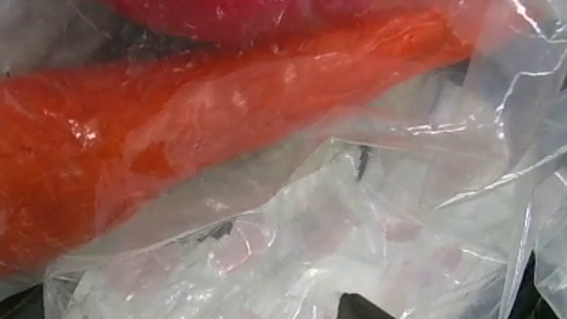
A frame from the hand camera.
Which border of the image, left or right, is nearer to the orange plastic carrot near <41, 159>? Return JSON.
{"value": "left"}

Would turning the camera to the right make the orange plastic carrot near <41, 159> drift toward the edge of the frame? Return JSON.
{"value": "yes"}

